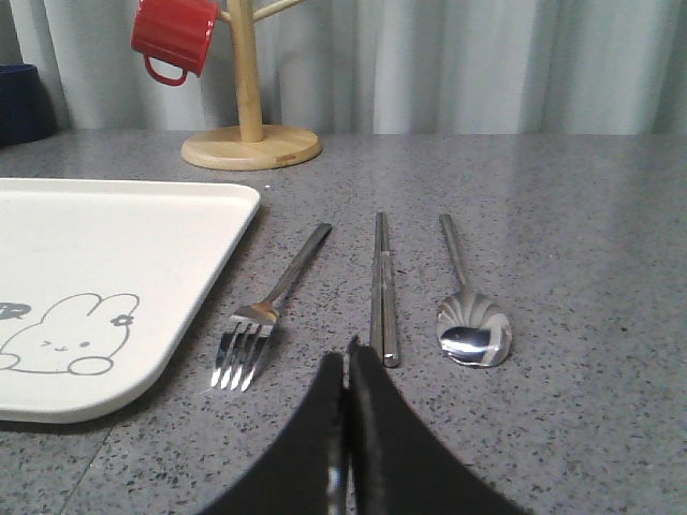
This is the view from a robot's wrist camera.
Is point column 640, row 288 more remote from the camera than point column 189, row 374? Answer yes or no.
Yes.
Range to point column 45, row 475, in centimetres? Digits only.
19.8
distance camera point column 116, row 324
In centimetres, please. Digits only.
28.2
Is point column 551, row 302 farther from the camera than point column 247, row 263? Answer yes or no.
No.
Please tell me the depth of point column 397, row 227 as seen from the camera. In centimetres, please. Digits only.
39.7
